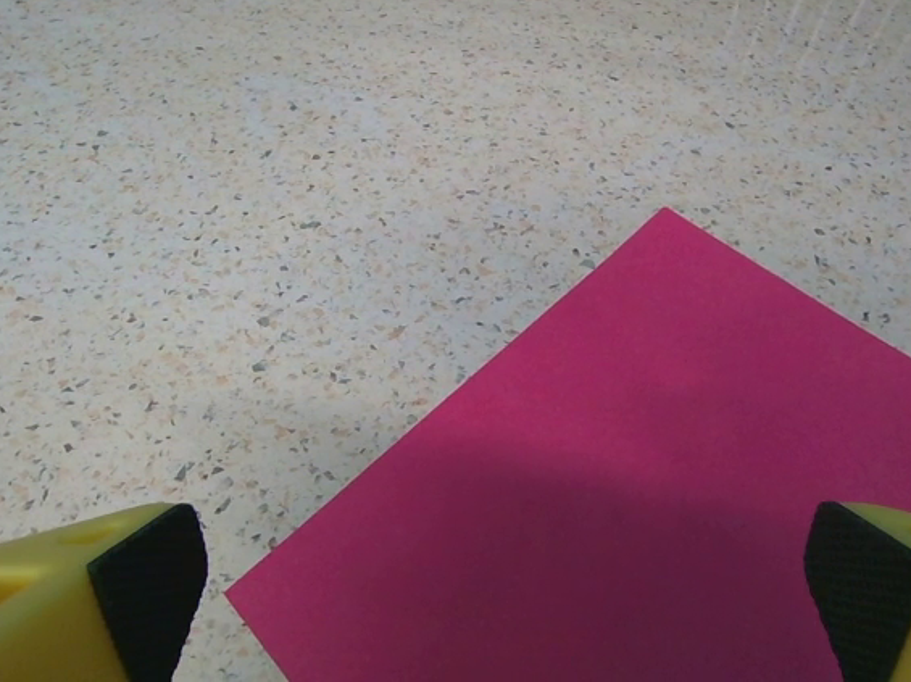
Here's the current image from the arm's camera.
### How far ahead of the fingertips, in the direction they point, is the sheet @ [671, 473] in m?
0.070 m

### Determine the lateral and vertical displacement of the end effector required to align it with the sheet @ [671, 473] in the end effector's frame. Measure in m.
right 0.048 m; down 0.049 m

